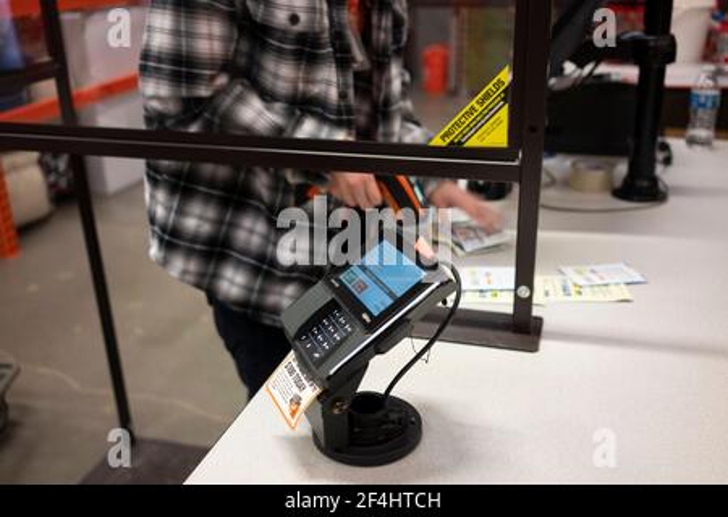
Could you estimate how far the black terminal stand @ (363, 425) is from the camera? Report lengths in m. No need to be exact.
1.4 meters

Checking: how far is the payment terminal from my camera right now? Report lengths in m. No need to be exact.
1.4 meters

Tell me how far into the scene the water bottle sits, measured from the camera. Report lengths in m. No need to be exact.
2.6 meters

Please give distance of the water bottle @ (704, 109) from the terminal cable @ (437, 333). Report lengths in m. No need to be exact.
1.4 meters

